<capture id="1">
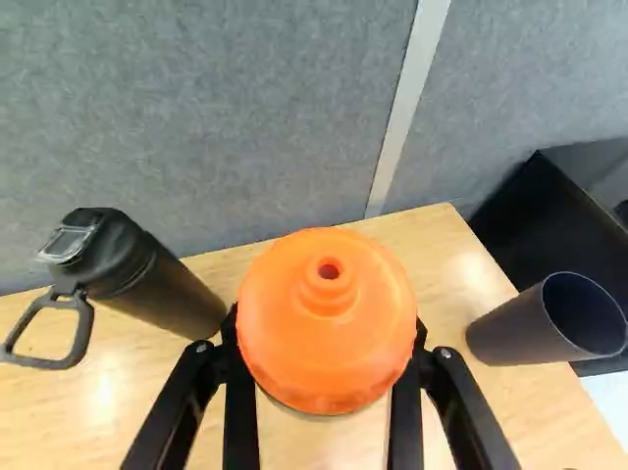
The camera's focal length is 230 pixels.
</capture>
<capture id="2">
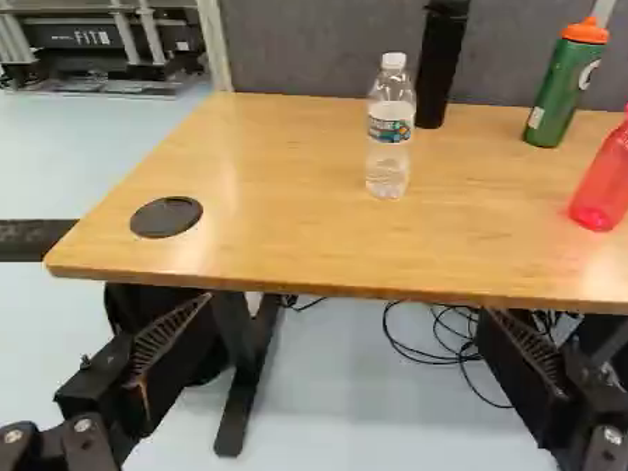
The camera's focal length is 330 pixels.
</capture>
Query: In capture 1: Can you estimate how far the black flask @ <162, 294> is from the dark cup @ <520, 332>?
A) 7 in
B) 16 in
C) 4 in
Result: B) 16 in
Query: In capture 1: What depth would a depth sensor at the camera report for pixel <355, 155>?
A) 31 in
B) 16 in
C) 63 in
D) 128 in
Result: B) 16 in
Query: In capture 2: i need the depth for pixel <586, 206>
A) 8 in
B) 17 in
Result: B) 17 in
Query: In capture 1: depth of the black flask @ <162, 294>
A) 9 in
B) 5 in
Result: A) 9 in
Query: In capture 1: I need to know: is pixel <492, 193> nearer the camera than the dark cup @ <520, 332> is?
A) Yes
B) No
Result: B) No
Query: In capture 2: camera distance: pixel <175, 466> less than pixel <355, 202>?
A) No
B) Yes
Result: A) No
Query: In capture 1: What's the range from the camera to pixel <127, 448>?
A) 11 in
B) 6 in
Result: A) 11 in
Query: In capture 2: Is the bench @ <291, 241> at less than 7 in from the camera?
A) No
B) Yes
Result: A) No
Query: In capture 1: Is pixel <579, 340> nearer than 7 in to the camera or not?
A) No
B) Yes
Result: A) No
